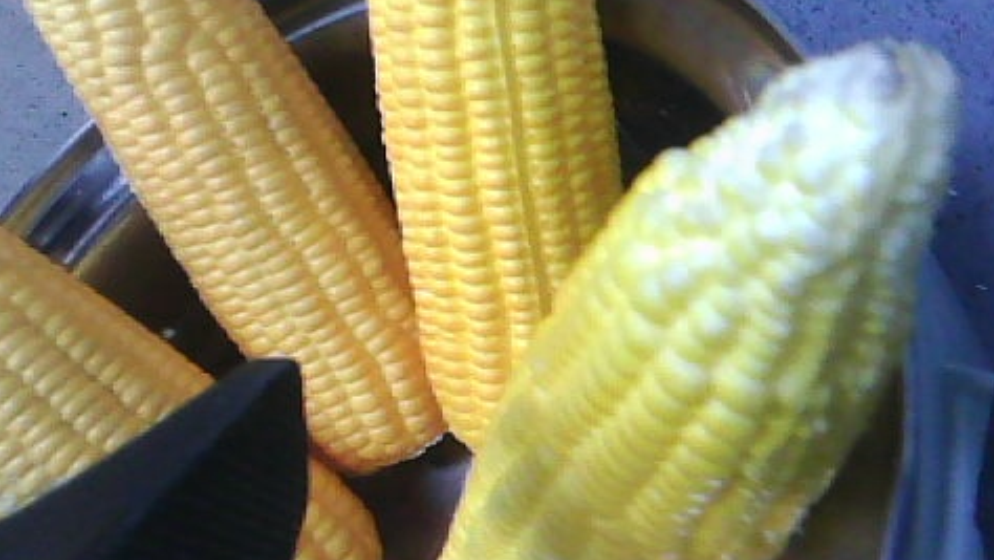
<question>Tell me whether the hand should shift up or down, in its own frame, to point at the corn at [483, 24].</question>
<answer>up</answer>
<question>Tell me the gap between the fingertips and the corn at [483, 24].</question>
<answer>roughly 10.0 centimetres</answer>
